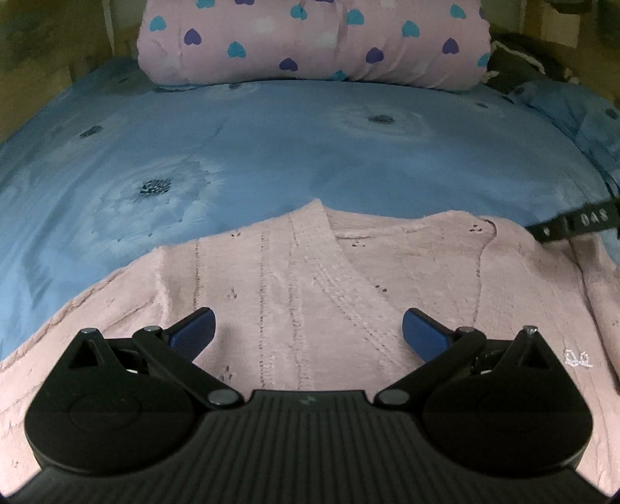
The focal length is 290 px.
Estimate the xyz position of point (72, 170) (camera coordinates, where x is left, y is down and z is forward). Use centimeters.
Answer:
(37.7, -11.6, 33.2)

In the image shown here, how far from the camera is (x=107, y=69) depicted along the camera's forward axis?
2.888 feet

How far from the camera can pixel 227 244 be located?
0.21m

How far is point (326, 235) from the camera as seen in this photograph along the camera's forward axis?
0.21 m

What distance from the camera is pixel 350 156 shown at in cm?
33.1

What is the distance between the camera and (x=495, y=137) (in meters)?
0.42

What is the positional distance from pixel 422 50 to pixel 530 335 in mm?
644

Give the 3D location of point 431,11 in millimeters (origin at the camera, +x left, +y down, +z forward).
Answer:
(-266, -508, 437)

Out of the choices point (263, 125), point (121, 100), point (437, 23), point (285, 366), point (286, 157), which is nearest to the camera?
point (285, 366)

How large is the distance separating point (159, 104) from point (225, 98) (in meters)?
0.17

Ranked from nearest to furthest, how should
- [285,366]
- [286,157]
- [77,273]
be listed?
[285,366] < [77,273] < [286,157]

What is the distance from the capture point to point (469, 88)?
0.60 metres

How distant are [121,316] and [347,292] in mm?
153

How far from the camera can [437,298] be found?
182 millimetres

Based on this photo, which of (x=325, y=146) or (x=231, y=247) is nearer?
(x=231, y=247)

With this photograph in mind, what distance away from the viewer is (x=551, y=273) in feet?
0.60

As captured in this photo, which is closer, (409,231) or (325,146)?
(409,231)

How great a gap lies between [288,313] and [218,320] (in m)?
0.04

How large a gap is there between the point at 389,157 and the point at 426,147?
7.8 centimetres

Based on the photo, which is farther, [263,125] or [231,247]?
[263,125]

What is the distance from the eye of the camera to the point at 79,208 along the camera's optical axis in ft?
0.85

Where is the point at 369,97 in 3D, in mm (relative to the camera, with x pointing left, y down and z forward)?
(-118, -294, 522)

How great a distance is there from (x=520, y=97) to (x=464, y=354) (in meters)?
0.96
